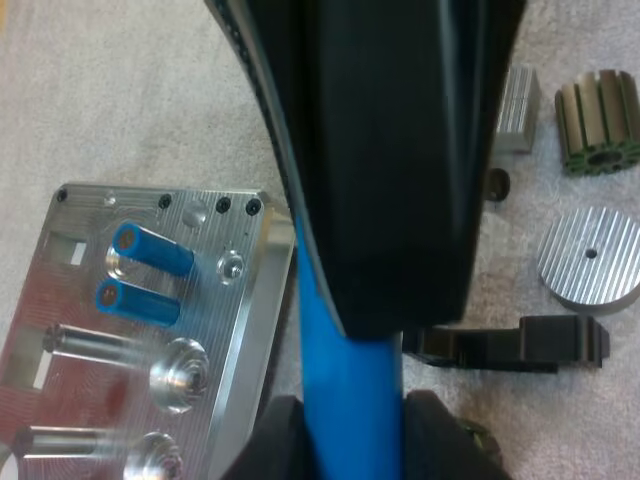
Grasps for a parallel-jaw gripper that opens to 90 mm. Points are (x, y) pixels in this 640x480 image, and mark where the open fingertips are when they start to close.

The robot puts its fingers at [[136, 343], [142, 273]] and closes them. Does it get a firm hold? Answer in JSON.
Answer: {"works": true}

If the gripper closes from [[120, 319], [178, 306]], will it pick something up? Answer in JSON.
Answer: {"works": true}

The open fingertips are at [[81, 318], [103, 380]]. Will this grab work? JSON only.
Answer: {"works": true}

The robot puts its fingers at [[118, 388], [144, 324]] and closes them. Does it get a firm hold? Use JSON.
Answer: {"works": false, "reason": "misses"}

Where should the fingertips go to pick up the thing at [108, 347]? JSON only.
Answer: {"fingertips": [[84, 377], [104, 315]]}

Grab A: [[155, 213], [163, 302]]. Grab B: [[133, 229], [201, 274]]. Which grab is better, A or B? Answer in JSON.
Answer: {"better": "B", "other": "blocked"}

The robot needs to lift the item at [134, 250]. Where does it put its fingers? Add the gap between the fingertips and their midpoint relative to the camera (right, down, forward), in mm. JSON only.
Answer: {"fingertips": [[163, 226], [165, 283]], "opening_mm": 34, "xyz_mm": [-93, 2, 338]}

